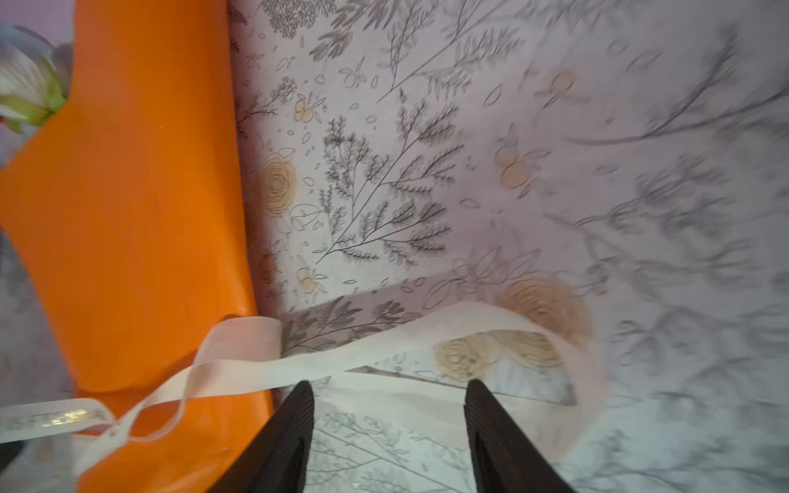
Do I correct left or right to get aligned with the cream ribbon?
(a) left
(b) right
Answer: (a) left
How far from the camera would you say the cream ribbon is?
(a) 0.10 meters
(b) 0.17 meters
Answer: (b) 0.17 meters
